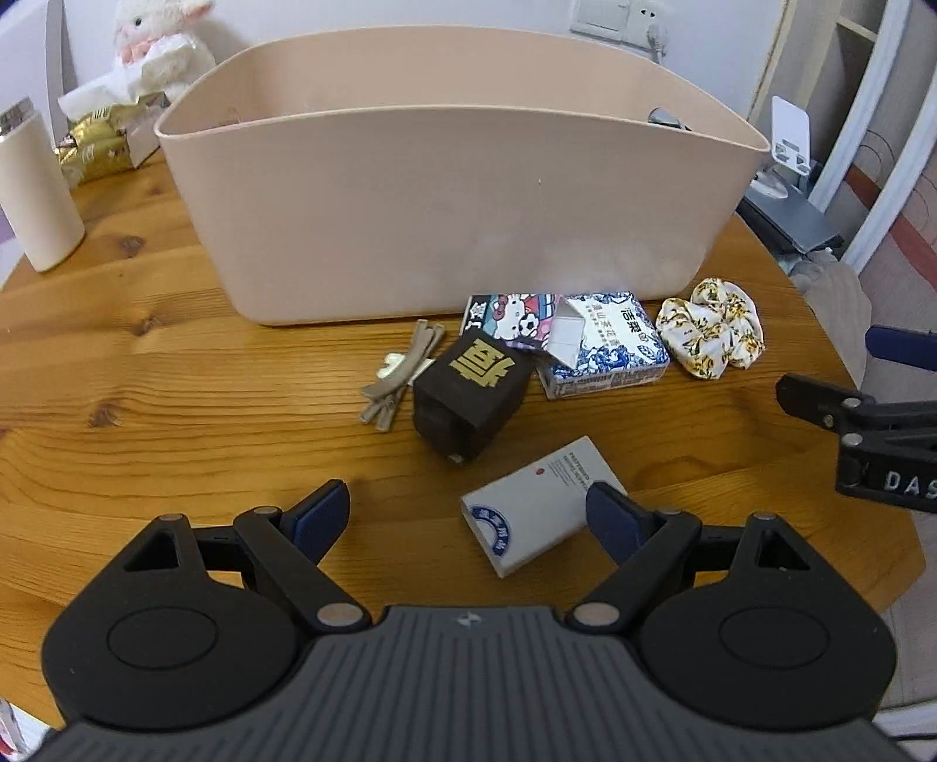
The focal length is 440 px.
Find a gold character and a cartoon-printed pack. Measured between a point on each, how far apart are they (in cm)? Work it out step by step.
Gold character: at (481, 363), depth ~ 17.6 cm
Cartoon-printed pack: at (510, 317), depth ~ 18.6 cm
Offset in the image plane ~ 2.4 cm
Depth offset = 18.6 - 17.6 = 1.0 cm
Straight-line distance = sqrt(offset in the image plane**2 + depth offset**2) = sqrt(2.4**2 + 1.0**2) = 2.6 cm
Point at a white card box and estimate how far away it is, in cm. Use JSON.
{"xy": [536, 507], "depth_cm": 16.1}
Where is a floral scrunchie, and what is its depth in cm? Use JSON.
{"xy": [712, 332], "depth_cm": 21.5}
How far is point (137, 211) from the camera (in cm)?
28.4
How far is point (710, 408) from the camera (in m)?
0.214
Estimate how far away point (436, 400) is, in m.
0.164
